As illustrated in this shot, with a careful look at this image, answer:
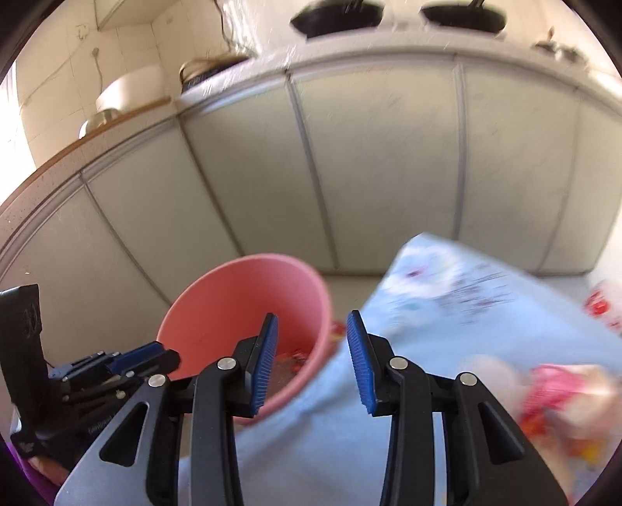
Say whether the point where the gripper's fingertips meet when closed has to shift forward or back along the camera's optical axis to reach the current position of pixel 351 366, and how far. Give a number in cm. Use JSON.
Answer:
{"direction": "forward", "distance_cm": 5.6}

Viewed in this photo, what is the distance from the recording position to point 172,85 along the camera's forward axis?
26.25 inches

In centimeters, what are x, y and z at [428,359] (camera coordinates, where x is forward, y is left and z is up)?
(17.7, -10.2, -8.9)

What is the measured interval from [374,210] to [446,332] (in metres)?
0.51

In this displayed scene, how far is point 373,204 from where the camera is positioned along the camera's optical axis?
2.110ft

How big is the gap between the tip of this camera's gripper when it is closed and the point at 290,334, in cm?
28.3

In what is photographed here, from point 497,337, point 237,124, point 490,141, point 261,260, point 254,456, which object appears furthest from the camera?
point 237,124

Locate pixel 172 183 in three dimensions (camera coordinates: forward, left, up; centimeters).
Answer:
(60.0, 41.2, 21.5)

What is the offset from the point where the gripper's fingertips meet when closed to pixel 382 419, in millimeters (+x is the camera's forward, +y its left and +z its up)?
(22, -55, -91)

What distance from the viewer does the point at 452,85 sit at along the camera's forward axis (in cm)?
36.1

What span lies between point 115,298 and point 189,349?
1.133 ft

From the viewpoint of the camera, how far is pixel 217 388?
6.4 centimetres

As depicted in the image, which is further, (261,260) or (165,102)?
(165,102)

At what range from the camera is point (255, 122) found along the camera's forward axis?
0.56 meters

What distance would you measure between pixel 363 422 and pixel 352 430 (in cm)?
1.0

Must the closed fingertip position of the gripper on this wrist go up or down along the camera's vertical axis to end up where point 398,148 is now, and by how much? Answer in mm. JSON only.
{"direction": "up", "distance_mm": 301}

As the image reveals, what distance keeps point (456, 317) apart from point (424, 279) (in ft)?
0.18

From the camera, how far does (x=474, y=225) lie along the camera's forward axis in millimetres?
584

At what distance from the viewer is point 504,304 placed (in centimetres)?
17.8

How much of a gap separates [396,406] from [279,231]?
77.0 centimetres

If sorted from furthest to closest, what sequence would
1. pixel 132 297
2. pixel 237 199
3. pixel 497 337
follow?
1. pixel 237 199
2. pixel 132 297
3. pixel 497 337

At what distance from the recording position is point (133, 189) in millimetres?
474

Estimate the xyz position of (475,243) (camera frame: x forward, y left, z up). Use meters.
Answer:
(0.621, -0.512, 0.041)

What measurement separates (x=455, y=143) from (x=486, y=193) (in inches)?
6.69

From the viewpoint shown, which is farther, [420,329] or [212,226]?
[212,226]

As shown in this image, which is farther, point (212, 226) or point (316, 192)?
point (212, 226)

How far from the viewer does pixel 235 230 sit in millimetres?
860
